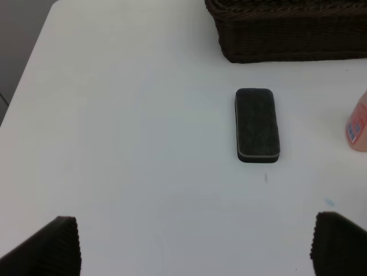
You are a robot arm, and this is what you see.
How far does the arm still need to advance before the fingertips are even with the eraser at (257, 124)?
12.2 inches.
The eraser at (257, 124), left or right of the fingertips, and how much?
Looks like 3.5 inches to the right.
